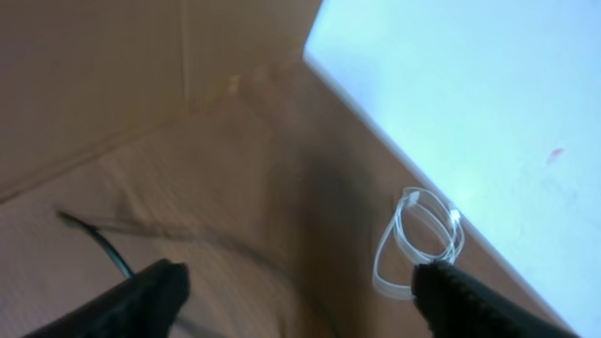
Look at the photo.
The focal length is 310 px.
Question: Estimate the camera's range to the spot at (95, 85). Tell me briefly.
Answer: Looks like 28.6 cm.

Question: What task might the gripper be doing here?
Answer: Possibly reaching for a looped cord

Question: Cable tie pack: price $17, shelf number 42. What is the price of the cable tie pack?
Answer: $17

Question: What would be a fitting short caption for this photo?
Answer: Gripper above a brown surface with cords

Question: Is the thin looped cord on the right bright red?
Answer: No, it's white or pale

